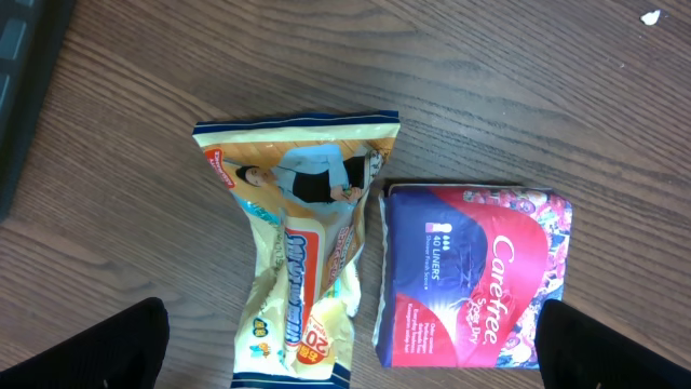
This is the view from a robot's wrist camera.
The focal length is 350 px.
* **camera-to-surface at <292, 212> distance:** 21 cm
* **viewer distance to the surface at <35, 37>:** 26 cm
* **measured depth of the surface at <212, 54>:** 27 cm
